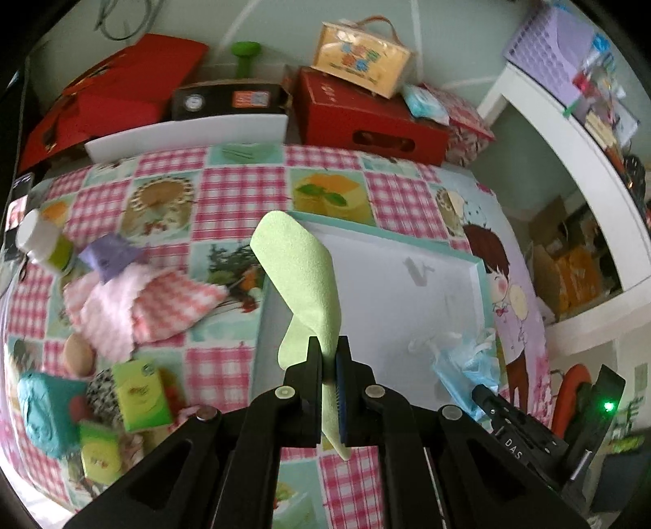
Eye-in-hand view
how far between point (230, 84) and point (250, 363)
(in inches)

Around 15.9in.

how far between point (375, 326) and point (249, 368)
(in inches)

Around 5.6in.

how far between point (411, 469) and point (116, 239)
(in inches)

Around 13.5in.

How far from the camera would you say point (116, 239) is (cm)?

The camera is 22.6cm from point (116, 239).

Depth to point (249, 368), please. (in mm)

230mm or so.

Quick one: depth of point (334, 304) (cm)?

It's 11.2cm away.

